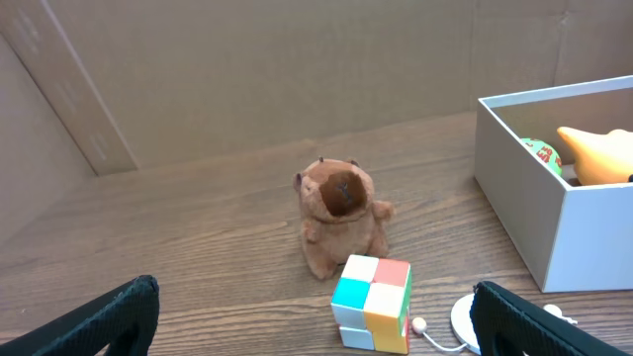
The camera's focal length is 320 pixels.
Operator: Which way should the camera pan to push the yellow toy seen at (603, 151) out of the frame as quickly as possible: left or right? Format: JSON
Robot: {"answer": "left"}
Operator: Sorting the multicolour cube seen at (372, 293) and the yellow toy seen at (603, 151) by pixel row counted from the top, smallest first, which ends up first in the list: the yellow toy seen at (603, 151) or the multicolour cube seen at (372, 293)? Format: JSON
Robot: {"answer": "the yellow toy"}
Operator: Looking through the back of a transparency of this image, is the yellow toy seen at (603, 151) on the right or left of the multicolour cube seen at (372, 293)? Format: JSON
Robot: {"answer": "left"}
